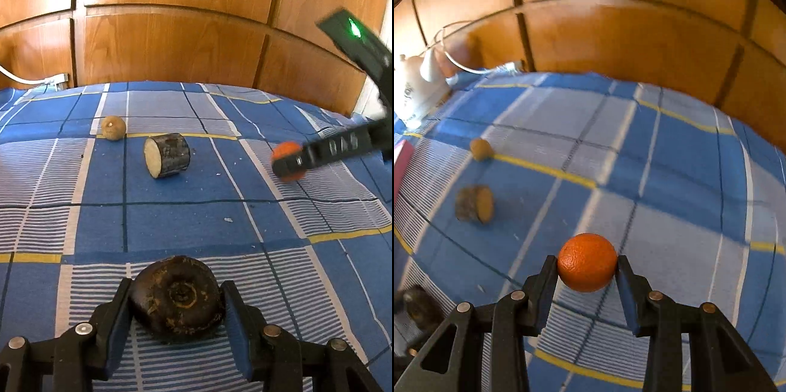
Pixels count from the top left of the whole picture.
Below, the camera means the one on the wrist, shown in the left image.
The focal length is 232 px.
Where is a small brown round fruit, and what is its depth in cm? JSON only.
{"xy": [114, 127], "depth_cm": 21.5}
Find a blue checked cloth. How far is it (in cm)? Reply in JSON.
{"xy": [179, 218], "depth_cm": 16.6}
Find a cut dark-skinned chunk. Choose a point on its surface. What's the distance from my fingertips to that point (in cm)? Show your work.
Where the fingertips would meet: at (176, 284), depth: about 13.1 cm
Cut dark-skinned chunk: at (166, 156), depth: about 17.3 cm
Ahead = object depth - fingertip depth = 17.3 - 13.1 = 4.2 cm
Right of the fingertips: about -0.8 cm
Down from the fingertips: about -8.7 cm
Distance = sqrt(ahead^2 + right^2 + down^2) = sqrt(4.2^2 + (-0.8)^2 + (-8.7)^2) = 9.7 cm
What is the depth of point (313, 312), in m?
0.123
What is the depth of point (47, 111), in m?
0.265
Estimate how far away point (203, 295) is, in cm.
10.1
